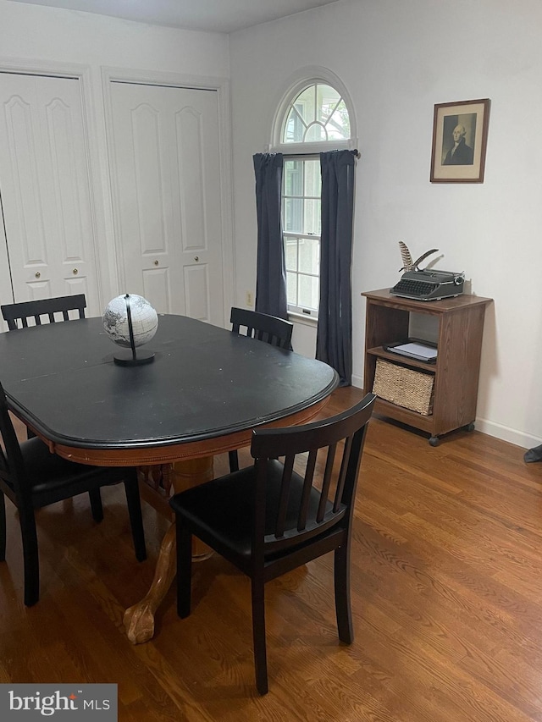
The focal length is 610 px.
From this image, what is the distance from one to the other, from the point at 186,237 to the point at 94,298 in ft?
3.05

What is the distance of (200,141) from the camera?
488 cm

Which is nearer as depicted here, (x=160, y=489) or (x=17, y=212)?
(x=160, y=489)

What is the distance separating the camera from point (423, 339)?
12.6ft

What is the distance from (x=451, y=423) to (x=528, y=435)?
410mm

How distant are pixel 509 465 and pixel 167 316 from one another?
1.99 meters

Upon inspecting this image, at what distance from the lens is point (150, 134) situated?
15.1 feet

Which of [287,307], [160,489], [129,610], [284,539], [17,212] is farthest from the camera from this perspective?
[287,307]

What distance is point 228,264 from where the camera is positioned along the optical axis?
5.26 meters

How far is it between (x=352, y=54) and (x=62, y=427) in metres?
3.19

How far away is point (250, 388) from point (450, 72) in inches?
92.6

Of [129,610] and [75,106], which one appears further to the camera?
[75,106]

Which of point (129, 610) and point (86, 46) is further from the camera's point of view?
point (86, 46)

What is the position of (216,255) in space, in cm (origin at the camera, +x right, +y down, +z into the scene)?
(-47, -90, 519)

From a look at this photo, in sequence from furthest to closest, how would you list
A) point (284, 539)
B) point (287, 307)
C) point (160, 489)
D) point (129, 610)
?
point (287, 307) → point (160, 489) → point (129, 610) → point (284, 539)

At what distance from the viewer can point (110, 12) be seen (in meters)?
4.07

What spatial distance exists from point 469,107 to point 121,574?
2920 millimetres

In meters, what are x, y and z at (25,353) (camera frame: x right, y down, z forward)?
(-1.04, -0.03, 2.58)

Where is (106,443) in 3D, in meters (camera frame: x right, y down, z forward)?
(-0.47, 0.24, 1.73)

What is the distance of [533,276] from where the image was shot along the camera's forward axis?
3197mm

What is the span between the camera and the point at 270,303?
15.7 feet

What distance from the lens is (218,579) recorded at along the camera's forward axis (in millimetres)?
2301

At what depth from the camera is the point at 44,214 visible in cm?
423
